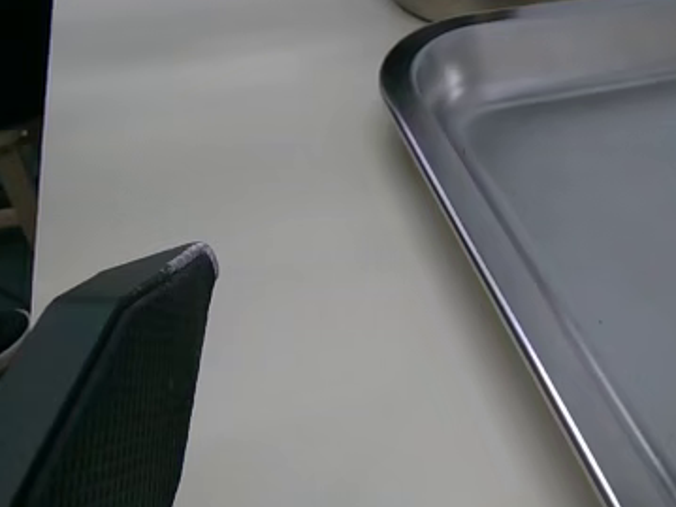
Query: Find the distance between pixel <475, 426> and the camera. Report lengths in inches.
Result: ~6.6 in
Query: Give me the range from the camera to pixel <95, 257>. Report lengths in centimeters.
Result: ~21.7 cm
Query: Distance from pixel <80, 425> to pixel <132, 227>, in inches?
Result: ~6.6 in
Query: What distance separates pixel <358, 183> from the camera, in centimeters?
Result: ~23.2 cm
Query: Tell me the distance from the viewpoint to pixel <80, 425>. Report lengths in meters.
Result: ~0.064 m
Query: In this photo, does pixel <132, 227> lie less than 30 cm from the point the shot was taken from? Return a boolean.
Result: True
